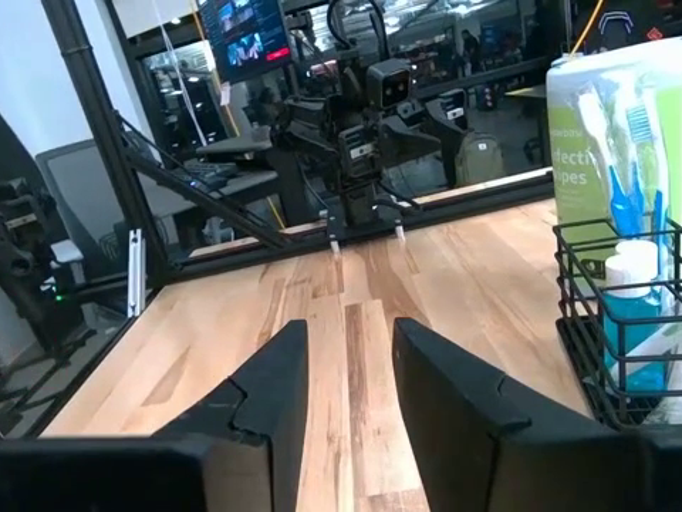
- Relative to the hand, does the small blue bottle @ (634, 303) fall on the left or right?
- right
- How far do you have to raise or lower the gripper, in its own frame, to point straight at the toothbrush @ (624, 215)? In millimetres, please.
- 31mm down
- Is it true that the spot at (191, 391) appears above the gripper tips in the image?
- no
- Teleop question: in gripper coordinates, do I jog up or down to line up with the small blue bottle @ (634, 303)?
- down
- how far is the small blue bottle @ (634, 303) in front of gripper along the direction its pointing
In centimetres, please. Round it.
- 15cm
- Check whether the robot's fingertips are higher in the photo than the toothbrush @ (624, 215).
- no
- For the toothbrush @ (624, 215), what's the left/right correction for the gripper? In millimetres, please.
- 210mm to the right
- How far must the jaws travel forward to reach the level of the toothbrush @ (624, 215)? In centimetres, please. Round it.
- 22cm
